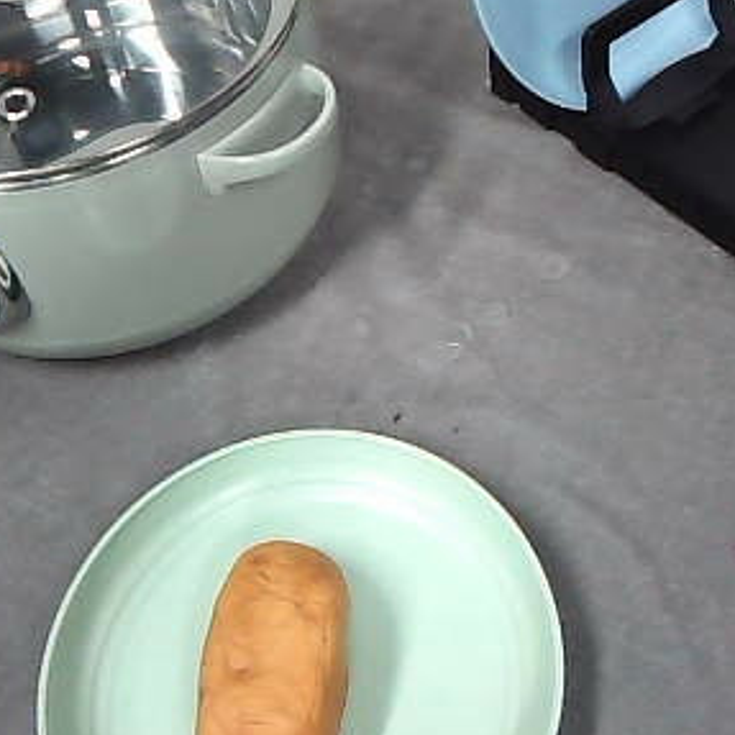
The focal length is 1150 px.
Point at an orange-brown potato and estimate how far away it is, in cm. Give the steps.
Position in the image: (275, 646)
Endpoints: (203, 660), (346, 670)
Apparent size = sqrt((346 - 203)^2 + (670 - 660)^2) = 143 px
True size ≈ 5.2 cm
Distance from the camera = focal length * true size / apparent size = 1150 * 5.2 / 143 = 41.8 cm
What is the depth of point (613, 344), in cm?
55.2
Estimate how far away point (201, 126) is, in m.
0.49
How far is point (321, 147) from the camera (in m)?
0.52
